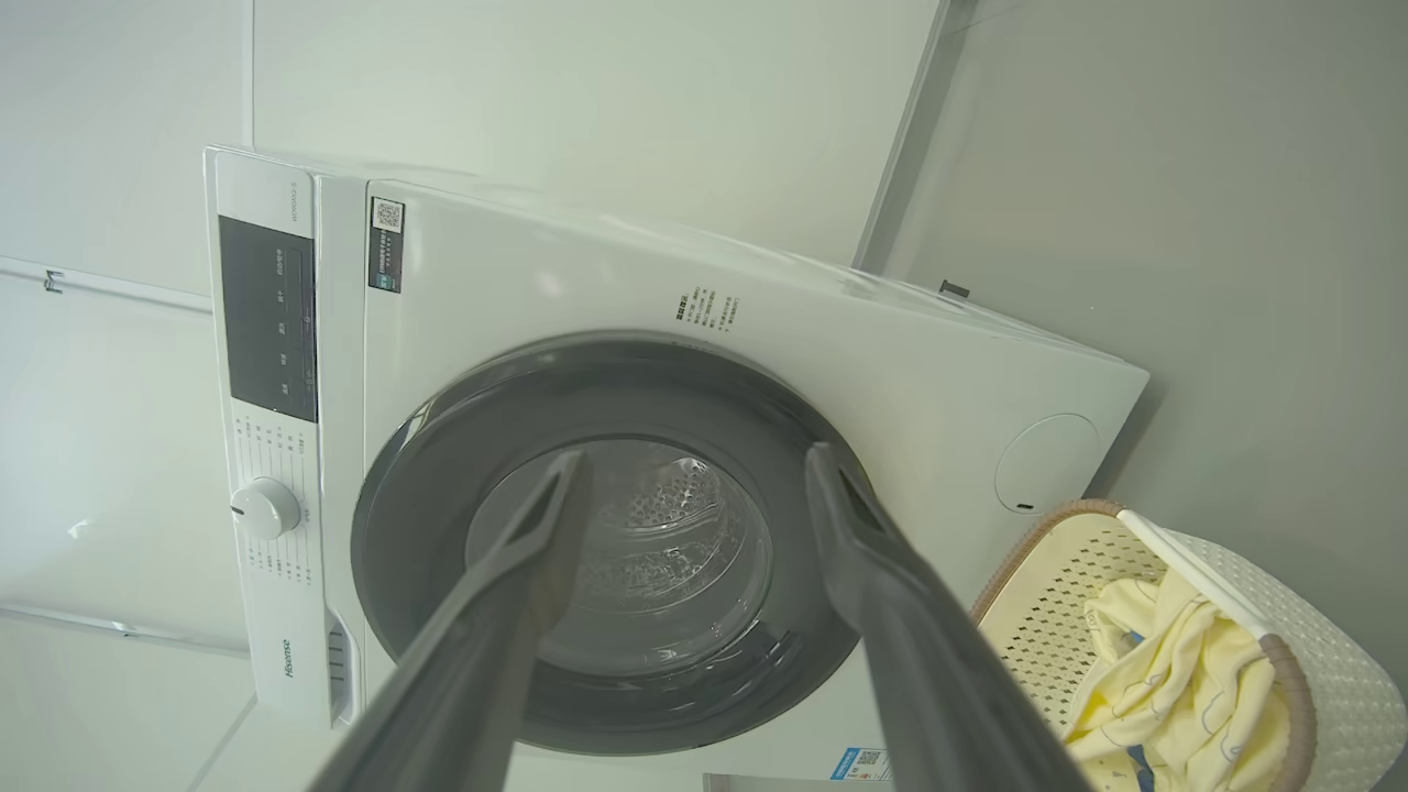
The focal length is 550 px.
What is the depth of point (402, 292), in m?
0.409
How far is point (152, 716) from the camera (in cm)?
112.9
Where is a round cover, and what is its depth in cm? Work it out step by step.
Pixel: (1045, 462)
Edge pixels: (996, 490), (1099, 438)
Span in pixels = sqrt((1099 - 996)**2 + (490 - 438)**2) = 115 px
Physical span ~ 11.0 cm
Distance = focal length * physical span / span in pixels = 550 * 11.0 / 115 = 52.6 cm
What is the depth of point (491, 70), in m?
0.921
